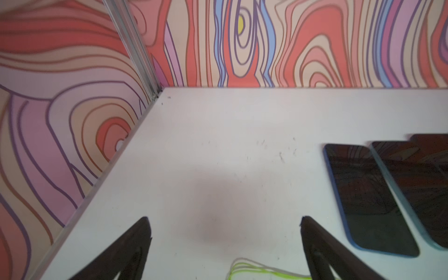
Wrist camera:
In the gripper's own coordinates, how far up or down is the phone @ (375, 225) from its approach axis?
down 92 millimeters

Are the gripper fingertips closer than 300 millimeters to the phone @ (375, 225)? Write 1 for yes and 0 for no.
1

